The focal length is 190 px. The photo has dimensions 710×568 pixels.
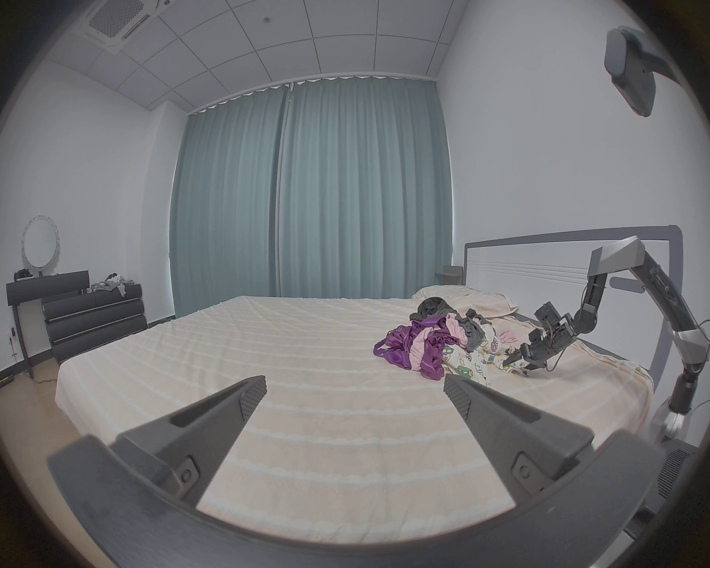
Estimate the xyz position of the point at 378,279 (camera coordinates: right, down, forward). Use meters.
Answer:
(0.227, -0.038, 1.779)

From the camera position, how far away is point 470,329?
58.5cm

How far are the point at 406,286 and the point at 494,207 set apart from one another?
1049mm

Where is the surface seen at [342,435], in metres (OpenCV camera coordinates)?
(-0.022, 0.276, 0.293)

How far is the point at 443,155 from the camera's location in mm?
1639

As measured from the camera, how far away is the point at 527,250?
80.1 centimetres

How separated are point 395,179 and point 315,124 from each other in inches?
41.05

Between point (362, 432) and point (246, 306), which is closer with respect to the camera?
point (362, 432)

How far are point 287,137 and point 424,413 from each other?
236.5cm

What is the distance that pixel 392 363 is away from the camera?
21.54 inches

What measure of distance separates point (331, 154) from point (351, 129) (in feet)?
1.175

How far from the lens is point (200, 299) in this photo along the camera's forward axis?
1.872 metres

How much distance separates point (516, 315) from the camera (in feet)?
2.849

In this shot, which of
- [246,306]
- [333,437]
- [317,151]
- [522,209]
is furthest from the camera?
[317,151]

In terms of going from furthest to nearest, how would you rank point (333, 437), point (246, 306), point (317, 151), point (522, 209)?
point (317, 151) → point (246, 306) → point (522, 209) → point (333, 437)

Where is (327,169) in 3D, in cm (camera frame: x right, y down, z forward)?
(-25.7, -110.3, 167.8)

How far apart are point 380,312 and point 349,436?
33.17 inches

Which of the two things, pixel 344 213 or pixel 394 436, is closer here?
pixel 394 436

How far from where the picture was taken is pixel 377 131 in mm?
1619

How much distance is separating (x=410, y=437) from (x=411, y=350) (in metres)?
0.284

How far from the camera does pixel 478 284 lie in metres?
1.278

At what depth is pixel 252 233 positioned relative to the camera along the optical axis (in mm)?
1761

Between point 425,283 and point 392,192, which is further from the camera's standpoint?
point 425,283
